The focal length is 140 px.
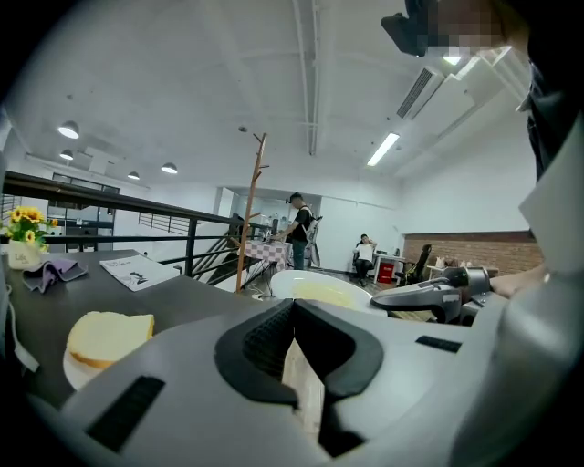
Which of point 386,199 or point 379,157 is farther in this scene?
point 386,199

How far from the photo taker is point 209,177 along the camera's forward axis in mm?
3936

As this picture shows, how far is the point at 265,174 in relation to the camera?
3.90m

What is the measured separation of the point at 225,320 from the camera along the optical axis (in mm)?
69

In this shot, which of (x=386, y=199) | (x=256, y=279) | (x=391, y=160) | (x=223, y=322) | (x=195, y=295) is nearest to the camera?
(x=223, y=322)

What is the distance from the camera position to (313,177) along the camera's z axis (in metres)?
3.80

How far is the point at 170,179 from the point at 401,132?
6.88 metres

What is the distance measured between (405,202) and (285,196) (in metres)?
3.80

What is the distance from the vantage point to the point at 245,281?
6.735 feet

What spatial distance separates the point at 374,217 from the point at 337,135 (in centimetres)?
247.2

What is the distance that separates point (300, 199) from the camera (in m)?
2.23

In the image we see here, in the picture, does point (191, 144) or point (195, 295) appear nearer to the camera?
point (195, 295)

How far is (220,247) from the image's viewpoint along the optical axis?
339.9 centimetres

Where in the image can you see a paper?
[138,272]

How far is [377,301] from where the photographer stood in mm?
147

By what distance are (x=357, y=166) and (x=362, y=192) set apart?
2.749ft

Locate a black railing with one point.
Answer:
[109,192]

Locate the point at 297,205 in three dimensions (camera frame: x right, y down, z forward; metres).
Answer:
(0.087, -0.462, 2.241)

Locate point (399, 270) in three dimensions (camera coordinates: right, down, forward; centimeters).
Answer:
(302.5, 103.9, 325.2)
